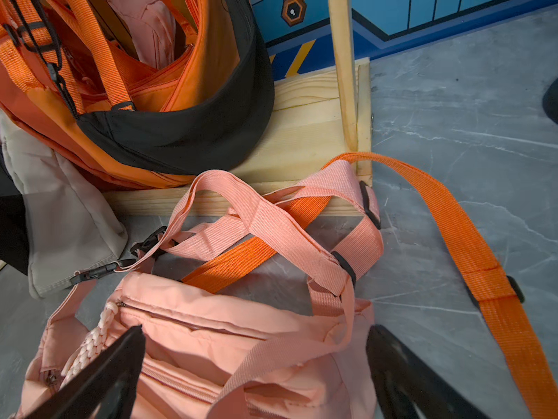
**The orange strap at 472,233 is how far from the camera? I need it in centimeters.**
About 21.8 cm.

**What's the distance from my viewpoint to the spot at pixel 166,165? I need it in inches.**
Maybe 12.2 in.

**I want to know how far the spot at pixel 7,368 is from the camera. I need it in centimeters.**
Approximately 33.5 cm.

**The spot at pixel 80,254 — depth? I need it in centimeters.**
31.8 cm, roughly.

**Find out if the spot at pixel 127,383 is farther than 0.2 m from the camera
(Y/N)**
N

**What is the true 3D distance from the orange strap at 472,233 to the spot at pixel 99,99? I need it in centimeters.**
About 40.9 cm, straight-line.

